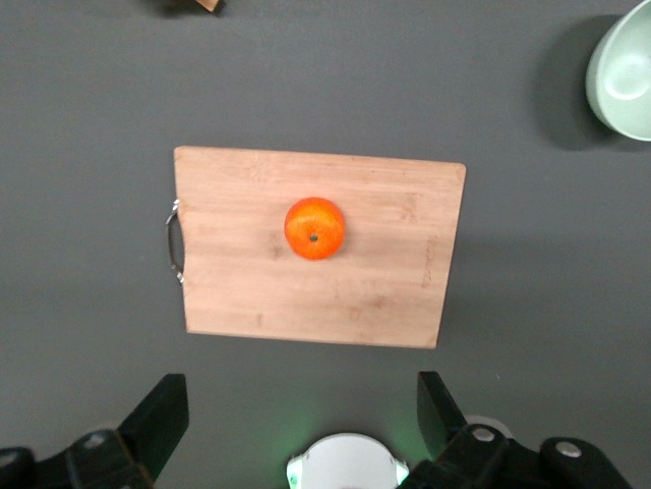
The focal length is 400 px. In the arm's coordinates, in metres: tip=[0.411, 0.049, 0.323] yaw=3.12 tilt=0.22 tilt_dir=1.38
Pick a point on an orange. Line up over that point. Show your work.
Orange: pixel (315, 226)
Going straight down, the gripper lands at: (327, 232)
Offset right in the image ≈ -0.012 m
Offset up in the image ≈ 0.007 m
Image right, in the arm's axes = (cos(yaw), sin(yaw)) = (cos(3.12), sin(3.12)) = (-1.000, 0.022)
Image up, in the arm's axes = (-sin(yaw), cos(yaw)) = (-0.022, -1.000)
Move = offset right × image right + offset up × image up = -0.012 × (-1.000, 0.022) + 0.007 × (-0.022, -1.000) = (0.012, -0.007) m
New position = tip + move = (0.411, 0.049) + (0.012, -0.007) = (0.423, 0.042) m
Distance to move = √(0.012² + (-0.007)²) = 0.014 m
Lined up before moving (within 0.02 m)? 0.014 < 0.02, so yes
